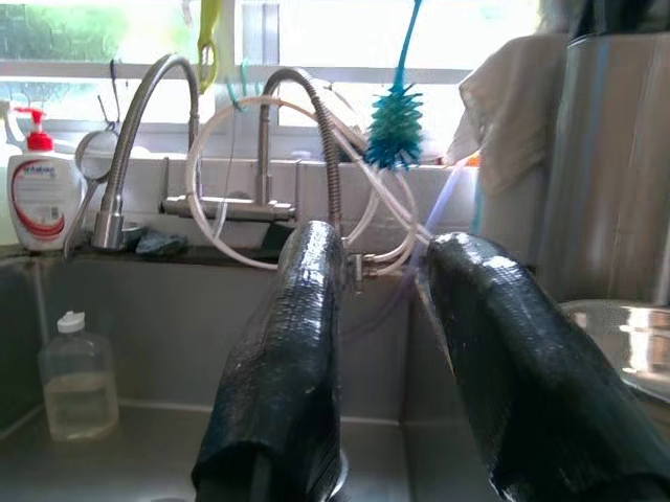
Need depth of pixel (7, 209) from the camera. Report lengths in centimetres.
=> 59cm.
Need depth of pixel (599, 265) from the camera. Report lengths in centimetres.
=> 33cm.
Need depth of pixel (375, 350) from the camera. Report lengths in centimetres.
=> 56cm.
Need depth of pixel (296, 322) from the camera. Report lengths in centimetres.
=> 6cm.
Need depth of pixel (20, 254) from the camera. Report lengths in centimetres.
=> 57cm.
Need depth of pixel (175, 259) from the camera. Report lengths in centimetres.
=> 56cm.
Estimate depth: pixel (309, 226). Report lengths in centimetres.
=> 9cm.
